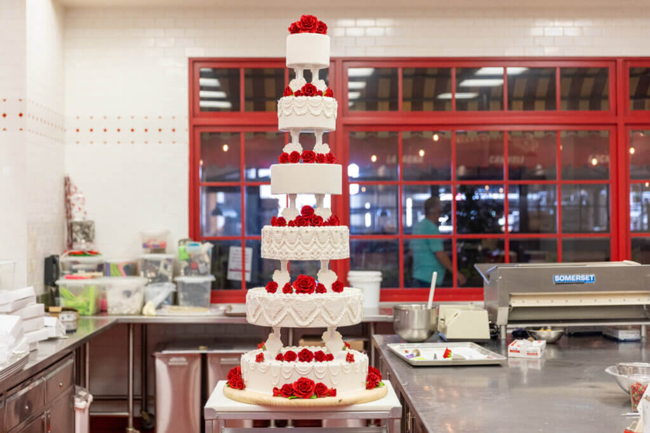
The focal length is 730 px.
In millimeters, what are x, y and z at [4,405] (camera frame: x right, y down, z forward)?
(-1413, 834, 3207)

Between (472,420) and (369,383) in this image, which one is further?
(369,383)

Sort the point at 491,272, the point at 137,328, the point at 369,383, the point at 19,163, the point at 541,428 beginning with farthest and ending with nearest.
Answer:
the point at 137,328 > the point at 19,163 > the point at 491,272 > the point at 369,383 > the point at 541,428

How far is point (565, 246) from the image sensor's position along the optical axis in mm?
5941

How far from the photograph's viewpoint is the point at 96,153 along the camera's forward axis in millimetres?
5699

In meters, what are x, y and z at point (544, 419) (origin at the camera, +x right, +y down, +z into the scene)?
(0.74, 0.68, 2.44)

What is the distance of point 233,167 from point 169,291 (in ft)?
3.75

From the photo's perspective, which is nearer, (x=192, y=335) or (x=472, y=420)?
(x=472, y=420)

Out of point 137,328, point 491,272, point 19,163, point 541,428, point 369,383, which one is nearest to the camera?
point 541,428

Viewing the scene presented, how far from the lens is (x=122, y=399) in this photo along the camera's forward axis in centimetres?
568

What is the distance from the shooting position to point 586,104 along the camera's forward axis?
19.3 feet

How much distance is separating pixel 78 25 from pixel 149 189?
141cm

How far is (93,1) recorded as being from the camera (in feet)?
18.2

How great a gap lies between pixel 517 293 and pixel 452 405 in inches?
58.7

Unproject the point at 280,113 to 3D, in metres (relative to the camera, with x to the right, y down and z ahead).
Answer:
(-0.20, -0.47, 3.27)

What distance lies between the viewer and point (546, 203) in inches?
234

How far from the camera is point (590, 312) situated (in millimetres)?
4086

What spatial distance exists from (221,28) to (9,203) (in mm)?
2100

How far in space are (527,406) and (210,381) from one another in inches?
119

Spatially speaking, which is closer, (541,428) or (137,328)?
(541,428)

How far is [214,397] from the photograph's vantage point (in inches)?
119

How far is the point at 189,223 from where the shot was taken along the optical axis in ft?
18.9

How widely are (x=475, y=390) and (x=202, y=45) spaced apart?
386 cm
